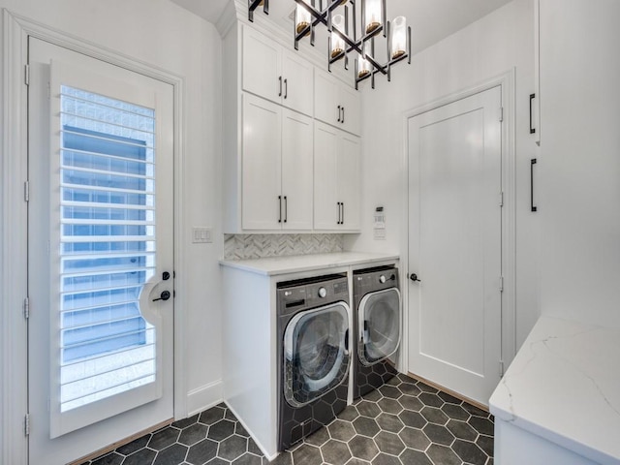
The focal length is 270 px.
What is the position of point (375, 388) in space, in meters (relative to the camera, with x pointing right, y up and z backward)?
(0.53, -1.27, -2.22)

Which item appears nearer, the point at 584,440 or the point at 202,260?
the point at 584,440

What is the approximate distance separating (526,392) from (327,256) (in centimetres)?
192

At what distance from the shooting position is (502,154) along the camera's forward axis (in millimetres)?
1922

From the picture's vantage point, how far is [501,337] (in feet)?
6.41

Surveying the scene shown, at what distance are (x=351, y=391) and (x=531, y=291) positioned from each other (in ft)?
4.69

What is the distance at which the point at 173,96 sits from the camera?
1895mm

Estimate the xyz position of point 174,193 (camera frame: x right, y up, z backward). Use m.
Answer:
(-0.92, 0.27, -1.87)

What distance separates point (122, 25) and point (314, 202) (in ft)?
5.65

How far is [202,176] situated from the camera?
2.02 meters

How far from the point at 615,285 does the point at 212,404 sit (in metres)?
2.40

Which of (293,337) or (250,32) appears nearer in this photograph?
(293,337)

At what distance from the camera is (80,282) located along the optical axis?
1.52 metres

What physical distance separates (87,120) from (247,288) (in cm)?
132

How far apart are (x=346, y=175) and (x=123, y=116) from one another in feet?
5.97

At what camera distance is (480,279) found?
2057mm

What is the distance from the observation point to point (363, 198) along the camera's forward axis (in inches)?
112

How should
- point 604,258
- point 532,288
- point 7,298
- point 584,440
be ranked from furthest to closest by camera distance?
point 532,288
point 7,298
point 604,258
point 584,440

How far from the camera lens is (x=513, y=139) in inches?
73.6

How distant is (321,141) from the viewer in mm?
2455

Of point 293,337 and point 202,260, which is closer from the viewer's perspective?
point 293,337

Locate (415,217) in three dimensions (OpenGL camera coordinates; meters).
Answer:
(0.93, 0.13, -2.41)

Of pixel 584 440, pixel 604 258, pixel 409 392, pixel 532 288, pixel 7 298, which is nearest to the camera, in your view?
pixel 584 440
